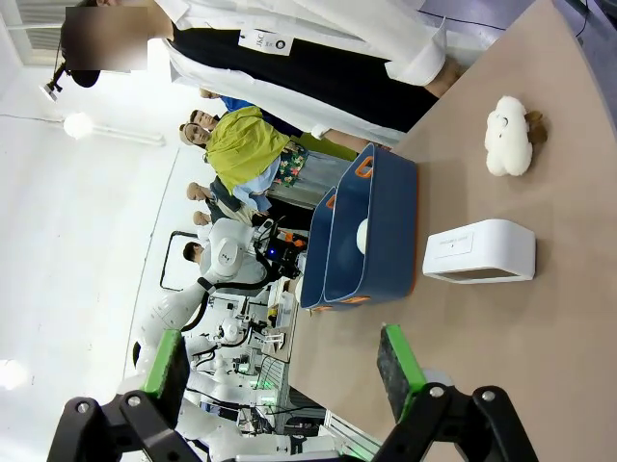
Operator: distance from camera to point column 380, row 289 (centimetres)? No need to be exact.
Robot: 53 centimeters
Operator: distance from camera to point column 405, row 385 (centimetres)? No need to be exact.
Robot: 10 centimeters
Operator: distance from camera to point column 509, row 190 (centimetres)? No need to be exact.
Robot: 37 centimeters
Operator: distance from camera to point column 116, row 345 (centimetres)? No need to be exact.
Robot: 424 centimeters
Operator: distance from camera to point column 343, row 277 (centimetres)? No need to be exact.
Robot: 71 centimeters
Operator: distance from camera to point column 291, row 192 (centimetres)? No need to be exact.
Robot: 255 centimeters
